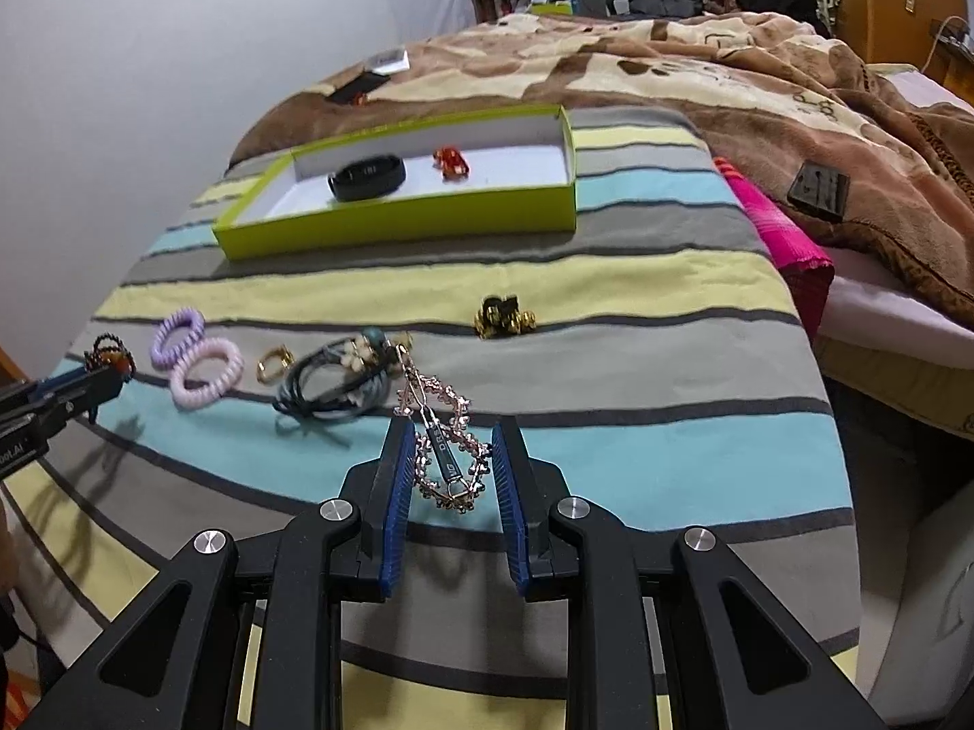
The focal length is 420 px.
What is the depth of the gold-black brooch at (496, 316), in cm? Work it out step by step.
True size ≈ 2.7 cm
Opposite edges: (474, 318), (531, 313)
Apparent size = √((531 - 474)² + (318 - 313)²) = 57 px
Distance = focal length · true size / apparent size = 420 · 2.7 / 57 = 19.9 cm
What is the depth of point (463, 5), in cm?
201.1
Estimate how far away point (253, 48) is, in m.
1.281
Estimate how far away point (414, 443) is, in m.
0.112
